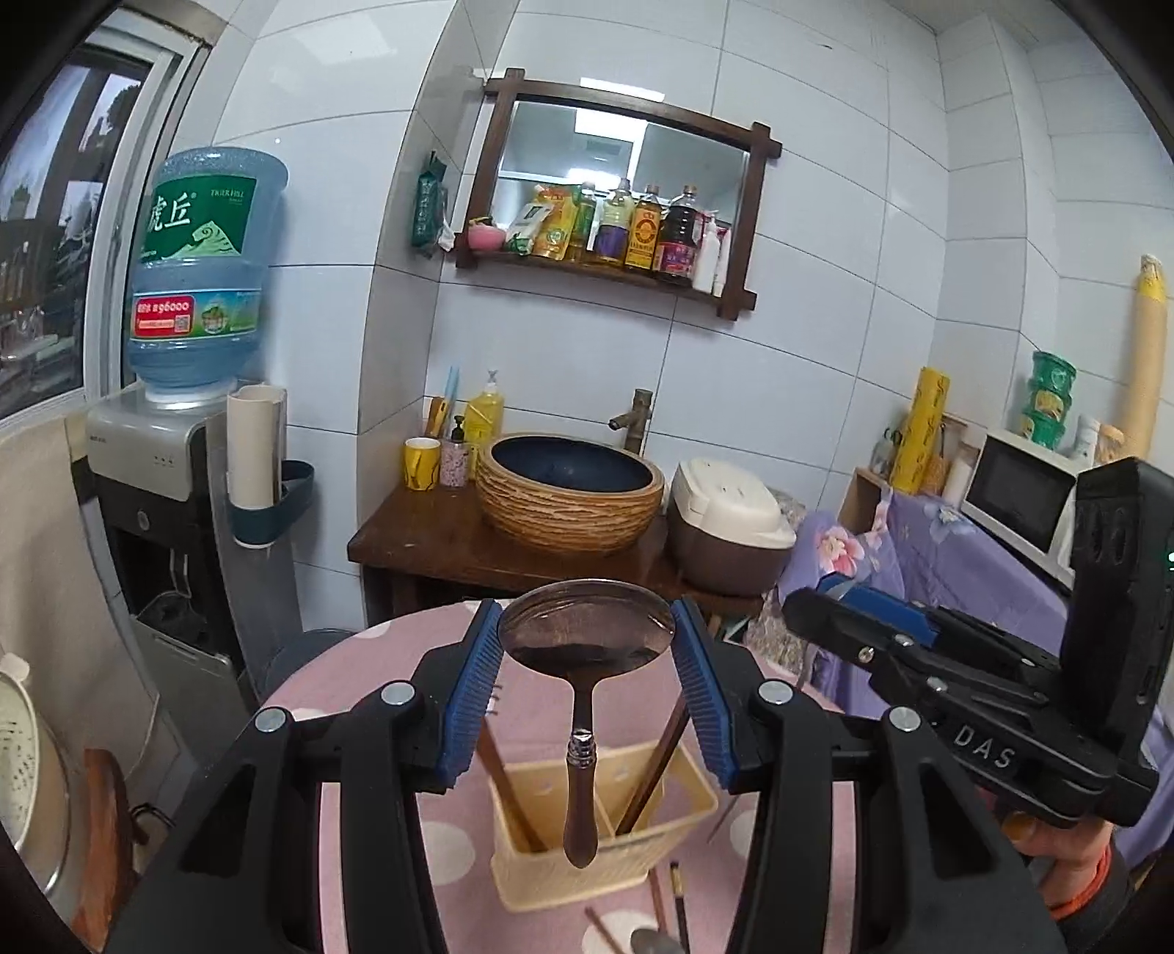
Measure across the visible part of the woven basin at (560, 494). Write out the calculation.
Real size ≈ 34.3 cm
Opposite edges: (476, 481), (657, 509)
Size in the image = √((657 − 476)² + (509 − 481)²) = 183 px
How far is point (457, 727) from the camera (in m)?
0.075
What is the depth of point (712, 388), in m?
1.137
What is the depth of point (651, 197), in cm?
89.1
